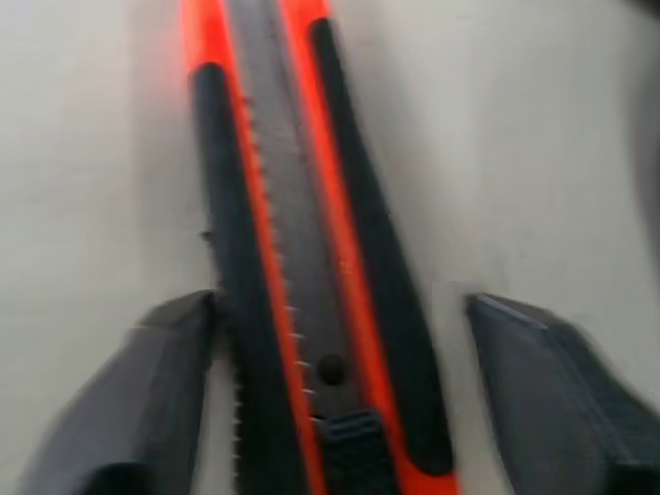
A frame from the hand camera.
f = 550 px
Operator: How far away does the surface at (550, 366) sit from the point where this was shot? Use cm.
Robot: 7.8 cm
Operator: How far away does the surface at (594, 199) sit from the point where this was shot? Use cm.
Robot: 12.6 cm
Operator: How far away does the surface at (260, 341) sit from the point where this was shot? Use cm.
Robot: 8.9 cm
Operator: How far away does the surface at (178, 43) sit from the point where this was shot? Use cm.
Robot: 11.2 cm
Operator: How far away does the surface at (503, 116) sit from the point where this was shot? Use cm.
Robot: 12.7 cm
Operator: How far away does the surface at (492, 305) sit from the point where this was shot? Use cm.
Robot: 10.1 cm
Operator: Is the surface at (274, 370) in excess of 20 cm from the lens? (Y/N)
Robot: N
